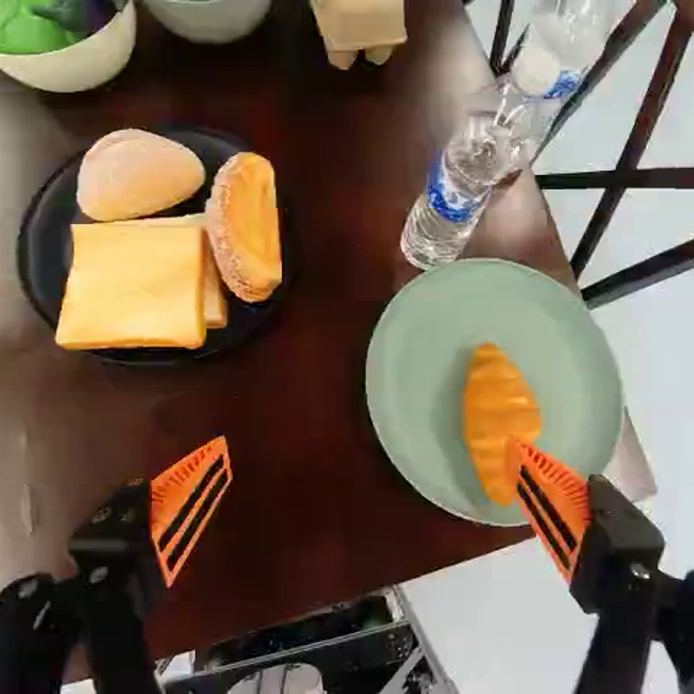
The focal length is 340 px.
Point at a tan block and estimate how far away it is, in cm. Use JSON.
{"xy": [363, 25], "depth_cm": 36.9}
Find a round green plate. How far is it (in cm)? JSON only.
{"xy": [440, 340], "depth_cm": 34.6}
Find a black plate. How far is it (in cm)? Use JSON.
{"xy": [41, 230], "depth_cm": 32.0}
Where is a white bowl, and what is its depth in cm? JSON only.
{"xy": [71, 67], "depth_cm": 32.4}
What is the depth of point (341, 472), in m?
0.31
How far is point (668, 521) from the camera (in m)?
1.06
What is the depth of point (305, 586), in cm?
28.9
